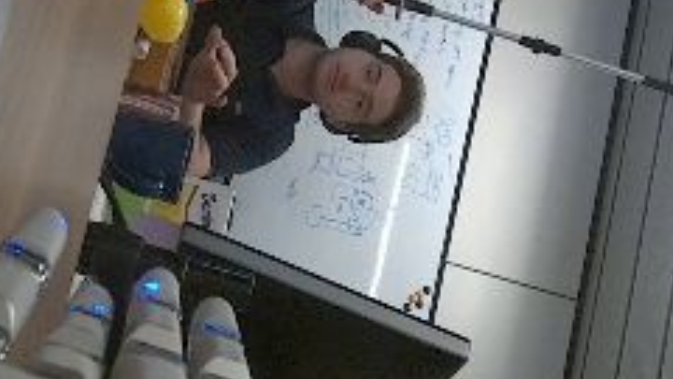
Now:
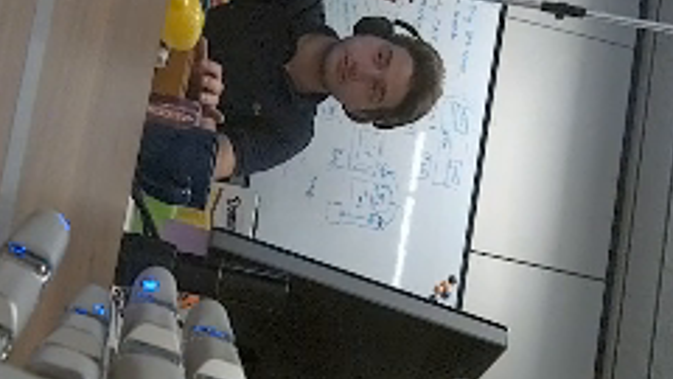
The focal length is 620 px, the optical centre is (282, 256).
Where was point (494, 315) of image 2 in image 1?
[461, 328]
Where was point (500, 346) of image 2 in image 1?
[462, 358]
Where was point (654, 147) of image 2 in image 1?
[631, 171]
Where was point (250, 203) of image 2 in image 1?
[226, 201]
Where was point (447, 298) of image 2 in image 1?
[419, 309]
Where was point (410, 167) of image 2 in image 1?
[392, 174]
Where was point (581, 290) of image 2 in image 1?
[553, 308]
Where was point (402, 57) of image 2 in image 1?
[389, 75]
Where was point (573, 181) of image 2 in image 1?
[551, 199]
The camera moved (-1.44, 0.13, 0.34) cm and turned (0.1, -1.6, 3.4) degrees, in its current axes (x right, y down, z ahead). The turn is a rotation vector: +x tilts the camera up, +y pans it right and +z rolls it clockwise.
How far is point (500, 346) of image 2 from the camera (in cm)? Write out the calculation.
Same point in image 1: (462, 358)
Lens distortion: small, but non-square pixels can throw off triangulation
Estimated depth ≈ 71.7 cm
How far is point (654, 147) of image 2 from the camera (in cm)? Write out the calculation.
Same point in image 1: (631, 171)
Lens distortion: small, but non-square pixels can throw off triangulation
Estimated depth ≈ 221.2 cm
